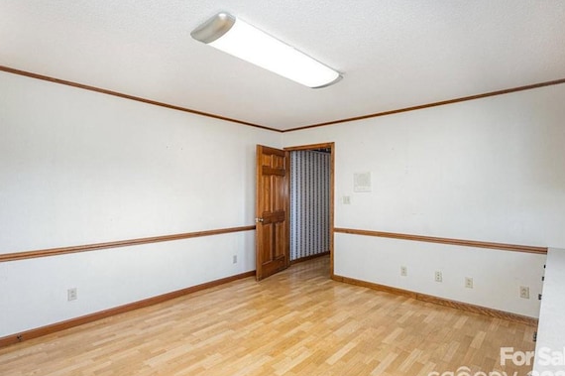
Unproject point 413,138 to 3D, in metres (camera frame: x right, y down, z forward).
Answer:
(1.63, -0.61, 3.80)

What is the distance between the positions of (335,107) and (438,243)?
2049 mm

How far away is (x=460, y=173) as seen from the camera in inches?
135

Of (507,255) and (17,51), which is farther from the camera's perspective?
(507,255)

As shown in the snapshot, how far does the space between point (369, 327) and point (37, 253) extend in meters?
3.19

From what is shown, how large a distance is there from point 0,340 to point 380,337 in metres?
3.29

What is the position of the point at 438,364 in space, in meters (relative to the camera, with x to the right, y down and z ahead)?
(1.20, 1.36, 2.32)

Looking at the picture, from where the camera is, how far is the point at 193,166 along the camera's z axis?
4.07 metres

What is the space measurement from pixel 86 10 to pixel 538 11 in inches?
104

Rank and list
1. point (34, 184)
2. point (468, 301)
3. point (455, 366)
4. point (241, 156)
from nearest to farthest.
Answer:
point (455, 366) < point (34, 184) < point (468, 301) < point (241, 156)

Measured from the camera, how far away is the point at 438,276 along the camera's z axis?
3.57 metres

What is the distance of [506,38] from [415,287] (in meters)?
2.80

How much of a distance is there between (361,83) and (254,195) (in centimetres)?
255

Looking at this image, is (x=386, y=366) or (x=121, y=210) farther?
(x=121, y=210)

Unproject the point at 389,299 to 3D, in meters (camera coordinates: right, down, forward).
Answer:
(1.32, 1.38, 3.74)

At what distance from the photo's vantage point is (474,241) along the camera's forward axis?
3328mm

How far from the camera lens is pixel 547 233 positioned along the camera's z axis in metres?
2.92

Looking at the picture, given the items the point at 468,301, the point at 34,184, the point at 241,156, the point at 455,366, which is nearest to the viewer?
the point at 455,366

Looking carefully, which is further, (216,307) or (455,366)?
(216,307)

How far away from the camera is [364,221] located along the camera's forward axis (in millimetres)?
4261

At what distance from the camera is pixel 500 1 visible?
5.59ft

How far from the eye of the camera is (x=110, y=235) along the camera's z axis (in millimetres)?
3297

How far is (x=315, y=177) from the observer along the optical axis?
6172 mm
